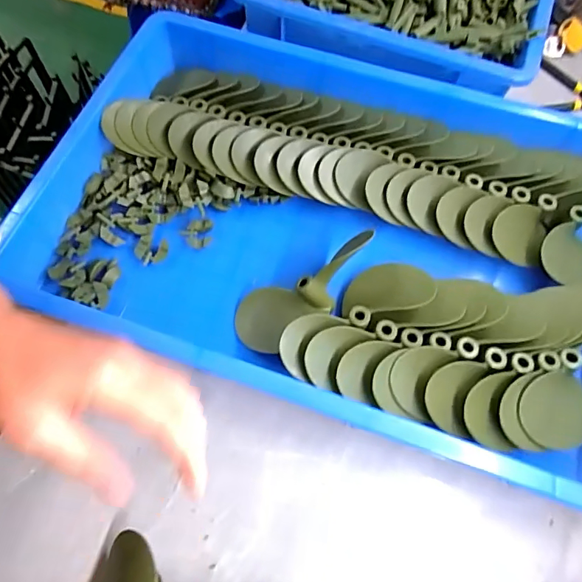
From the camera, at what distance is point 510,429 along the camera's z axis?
15.58 inches

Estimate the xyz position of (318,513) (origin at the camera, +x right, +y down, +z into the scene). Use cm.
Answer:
(2.1, 18.4, 40.8)

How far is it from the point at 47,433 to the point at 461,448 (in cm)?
27.7

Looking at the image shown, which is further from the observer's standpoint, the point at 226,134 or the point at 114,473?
the point at 226,134

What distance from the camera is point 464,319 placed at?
1.360 feet

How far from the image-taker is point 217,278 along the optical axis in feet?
1.570

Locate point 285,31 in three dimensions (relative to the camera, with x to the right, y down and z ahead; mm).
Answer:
(-8, -323, 549)

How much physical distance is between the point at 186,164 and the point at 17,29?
1.815 metres

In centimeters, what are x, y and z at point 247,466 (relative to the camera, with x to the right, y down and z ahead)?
(-3.9, 14.8, 41.1)

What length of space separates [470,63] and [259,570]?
53.8 centimetres

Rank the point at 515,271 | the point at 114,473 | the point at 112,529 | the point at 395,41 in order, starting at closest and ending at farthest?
the point at 114,473 → the point at 112,529 → the point at 515,271 → the point at 395,41

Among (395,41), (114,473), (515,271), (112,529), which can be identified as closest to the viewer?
(114,473)

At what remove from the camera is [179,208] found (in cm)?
48.7

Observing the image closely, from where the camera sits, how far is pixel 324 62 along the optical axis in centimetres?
49.4

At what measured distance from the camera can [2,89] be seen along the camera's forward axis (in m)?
1.063

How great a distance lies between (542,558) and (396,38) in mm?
526

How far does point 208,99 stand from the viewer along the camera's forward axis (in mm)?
505

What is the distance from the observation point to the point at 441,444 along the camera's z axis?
0.356 m

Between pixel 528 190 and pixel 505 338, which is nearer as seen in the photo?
pixel 505 338

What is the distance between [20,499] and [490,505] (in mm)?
395

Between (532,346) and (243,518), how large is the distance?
0.286 m

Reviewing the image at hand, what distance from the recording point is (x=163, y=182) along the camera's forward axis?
1.595 ft

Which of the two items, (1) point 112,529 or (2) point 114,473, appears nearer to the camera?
(2) point 114,473
